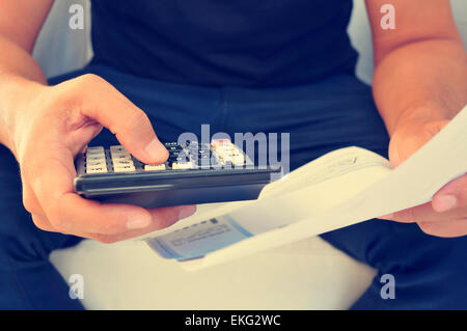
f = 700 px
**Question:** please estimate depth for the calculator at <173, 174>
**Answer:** Around 43.6 cm.

